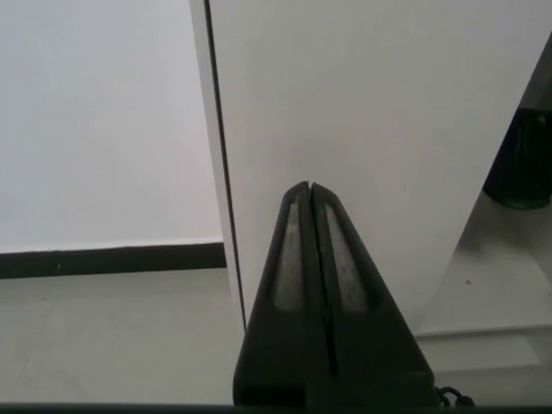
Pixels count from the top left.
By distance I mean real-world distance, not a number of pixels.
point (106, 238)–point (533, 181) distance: 0.590 m.
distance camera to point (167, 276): 0.657 m.
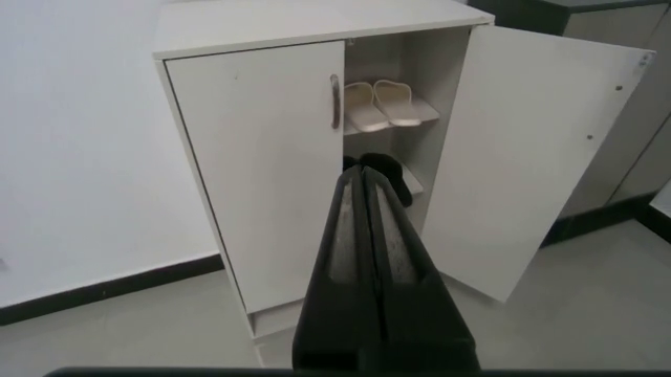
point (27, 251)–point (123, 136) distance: 0.351 m.
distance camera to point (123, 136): 0.630 m.
